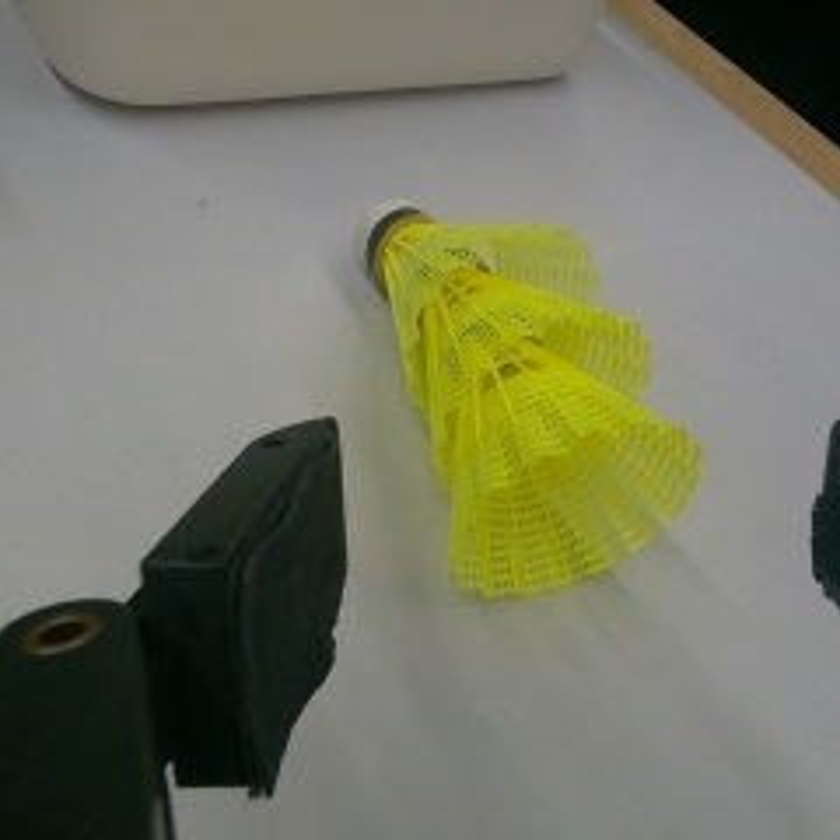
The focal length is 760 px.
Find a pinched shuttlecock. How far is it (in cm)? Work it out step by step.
Position in the image: (488, 330)
Edges: (496, 227), (594, 573)
Size in the image = sqrt((594 - 496)^2 + (573 - 227)^2) = 360 px
Physical size ≈ 9.8 cm
Distance from the camera = focal length * physical size / size in the image = 760 * 9.8 / 360 = 20.7 cm
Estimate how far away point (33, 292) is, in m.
0.213
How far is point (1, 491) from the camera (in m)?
0.175
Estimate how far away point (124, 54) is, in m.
0.253
